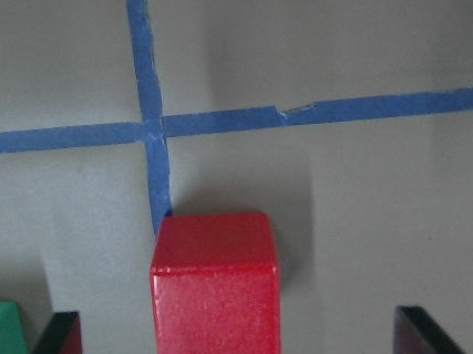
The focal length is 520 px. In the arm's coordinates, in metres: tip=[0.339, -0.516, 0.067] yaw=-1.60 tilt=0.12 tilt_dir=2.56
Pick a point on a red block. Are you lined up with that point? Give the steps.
Red block: at (214, 281)
Where the gripper would land: (233, 269)
Offset right in the image ≈ -0.007 m
Offset up in the image ≈ -0.005 m
Image right, in the arm's axes = (cos(yaw), sin(yaw)) = (cos(-1.60), sin(-1.60)) = (-0.029, -1.000)
Image up, in the arm's axes = (-sin(yaw), cos(yaw)) = (1.000, -0.029)
Move = offset right × image right + offset up × image up = -0.007 × (-0.029, -1.000) + (-0.005) × (1.000, -0.029) = (-0.005, 0.007) m
New position = tip + move = (0.339, -0.516) + (-0.005, 0.007) = (0.334, -0.509) m
Length of the move = √((-0.005)² + 0.007²) = 0.009 m
Lined up (within 0.02 m)? 0.009 < 0.02, so yes
